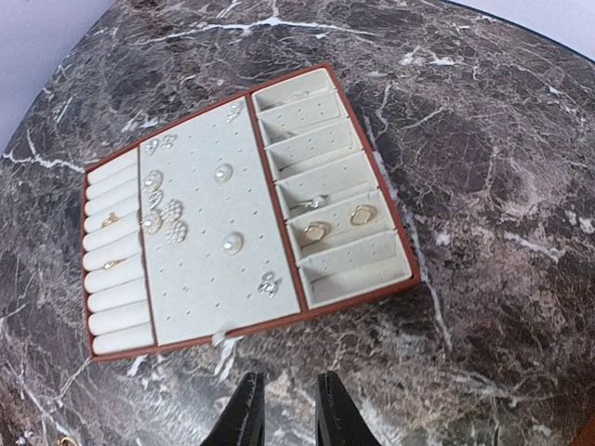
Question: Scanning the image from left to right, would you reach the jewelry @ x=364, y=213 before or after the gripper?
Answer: after

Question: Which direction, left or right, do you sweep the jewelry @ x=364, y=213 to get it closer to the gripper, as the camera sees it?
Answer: left

